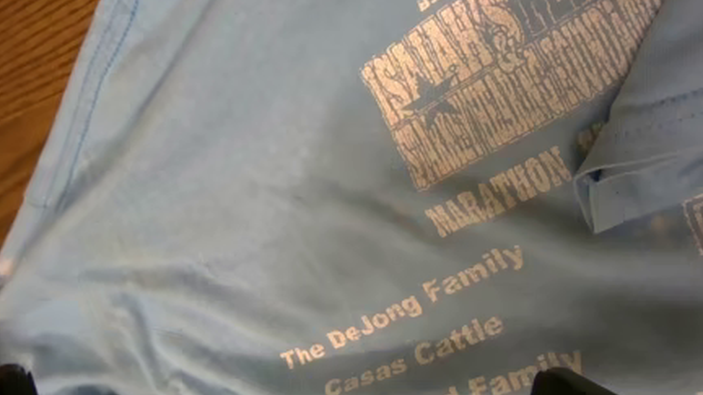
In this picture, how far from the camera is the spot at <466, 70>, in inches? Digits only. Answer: 7.1
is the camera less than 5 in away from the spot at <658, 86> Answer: no
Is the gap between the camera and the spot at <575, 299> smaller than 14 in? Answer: yes
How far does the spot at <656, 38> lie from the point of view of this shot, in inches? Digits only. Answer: 6.5
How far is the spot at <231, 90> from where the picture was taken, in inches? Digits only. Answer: 8.2
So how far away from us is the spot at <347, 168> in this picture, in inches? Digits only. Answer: 8.0
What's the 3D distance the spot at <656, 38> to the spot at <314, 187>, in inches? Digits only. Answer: 4.7
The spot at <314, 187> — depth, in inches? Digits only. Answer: 8.3
